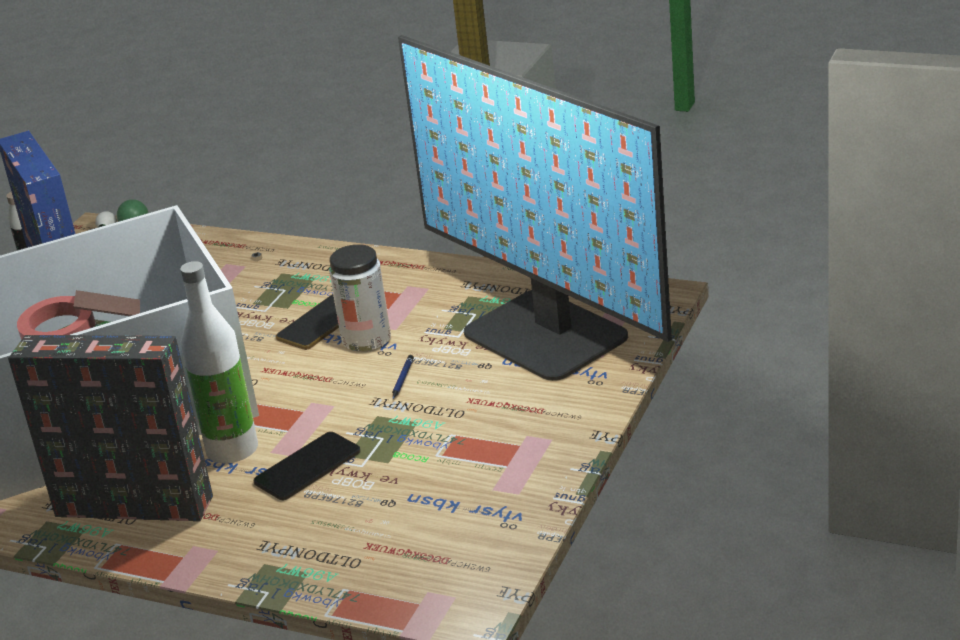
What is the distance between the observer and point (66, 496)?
2.35 meters

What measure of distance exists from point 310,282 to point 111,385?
0.67 meters

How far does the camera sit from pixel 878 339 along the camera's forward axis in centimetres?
303.0

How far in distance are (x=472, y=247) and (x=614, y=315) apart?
1.024 ft

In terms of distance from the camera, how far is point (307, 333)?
270.2cm

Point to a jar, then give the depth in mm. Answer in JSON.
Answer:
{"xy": [359, 298], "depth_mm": 2595}

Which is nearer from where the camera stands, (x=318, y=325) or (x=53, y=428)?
(x=53, y=428)

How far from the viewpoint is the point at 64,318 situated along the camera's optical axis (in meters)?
2.66

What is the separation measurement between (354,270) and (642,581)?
1.01 metres

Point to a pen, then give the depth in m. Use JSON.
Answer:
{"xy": [402, 376], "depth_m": 2.564}

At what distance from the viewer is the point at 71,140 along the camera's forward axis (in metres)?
5.26

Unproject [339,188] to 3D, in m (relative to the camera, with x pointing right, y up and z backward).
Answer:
(-0.392, 0.367, -4.786)

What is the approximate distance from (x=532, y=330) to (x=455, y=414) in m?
0.23

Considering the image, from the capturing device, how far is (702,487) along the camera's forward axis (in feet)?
11.37

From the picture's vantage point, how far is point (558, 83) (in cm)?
523.6

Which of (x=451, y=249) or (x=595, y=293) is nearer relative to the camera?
(x=595, y=293)

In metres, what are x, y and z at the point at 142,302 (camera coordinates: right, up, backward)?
(-0.531, 0.028, -2.703)

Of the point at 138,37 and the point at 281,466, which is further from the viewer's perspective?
the point at 138,37

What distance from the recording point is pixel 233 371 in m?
2.38
